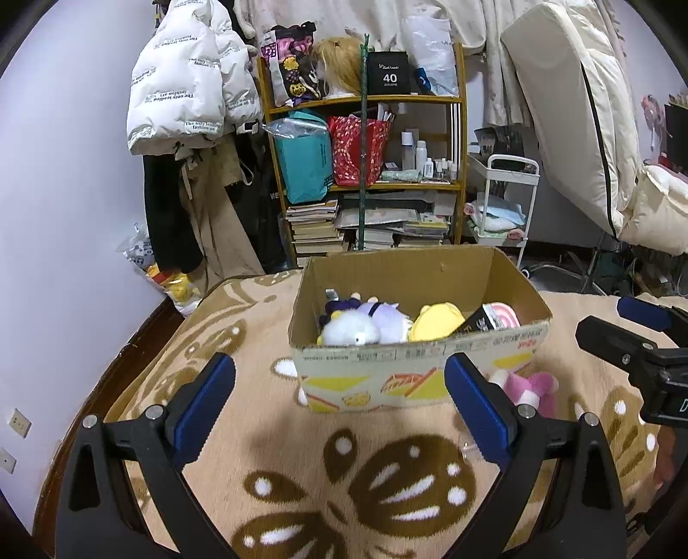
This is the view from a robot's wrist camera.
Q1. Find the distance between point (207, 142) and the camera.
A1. 0.731m

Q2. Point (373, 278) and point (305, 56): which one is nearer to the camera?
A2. point (373, 278)

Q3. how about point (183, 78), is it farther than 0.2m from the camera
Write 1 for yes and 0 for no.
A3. 1

